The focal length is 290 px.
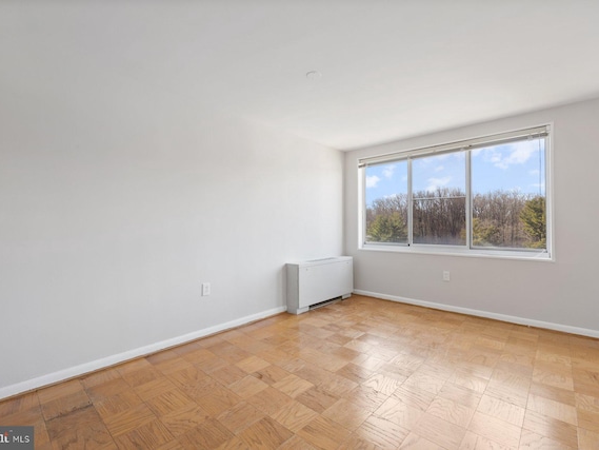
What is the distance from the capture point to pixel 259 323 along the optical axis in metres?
3.21

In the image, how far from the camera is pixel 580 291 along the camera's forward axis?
9.24 feet

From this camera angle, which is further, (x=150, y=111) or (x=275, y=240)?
(x=275, y=240)

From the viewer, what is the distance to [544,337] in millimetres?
2764

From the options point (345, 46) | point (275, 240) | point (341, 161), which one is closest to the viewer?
point (345, 46)

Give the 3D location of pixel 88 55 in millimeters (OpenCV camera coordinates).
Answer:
(-1454, -1170, 2016)

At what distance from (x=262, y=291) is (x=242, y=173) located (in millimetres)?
1350

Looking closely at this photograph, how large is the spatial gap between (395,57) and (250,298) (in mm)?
2612

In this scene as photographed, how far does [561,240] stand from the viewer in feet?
9.52

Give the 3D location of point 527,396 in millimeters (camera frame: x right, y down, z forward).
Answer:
(1415, 1063, 1822)

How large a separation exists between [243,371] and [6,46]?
2.63 metres

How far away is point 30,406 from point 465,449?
2.41 meters

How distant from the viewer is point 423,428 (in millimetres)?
1547

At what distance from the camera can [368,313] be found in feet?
11.6

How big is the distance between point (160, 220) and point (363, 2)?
215 cm

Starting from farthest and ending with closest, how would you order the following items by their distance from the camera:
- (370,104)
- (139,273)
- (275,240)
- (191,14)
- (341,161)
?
1. (341,161)
2. (275,240)
3. (370,104)
4. (139,273)
5. (191,14)

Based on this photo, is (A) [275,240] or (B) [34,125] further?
(A) [275,240]

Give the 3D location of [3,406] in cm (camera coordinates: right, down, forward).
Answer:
(-175, 107, 173)

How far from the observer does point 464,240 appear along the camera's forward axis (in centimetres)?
362

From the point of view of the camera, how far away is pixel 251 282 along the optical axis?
10.7 feet

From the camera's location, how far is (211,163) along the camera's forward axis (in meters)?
2.89

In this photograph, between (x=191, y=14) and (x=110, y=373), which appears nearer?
(x=191, y=14)

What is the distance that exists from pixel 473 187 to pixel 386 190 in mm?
1135
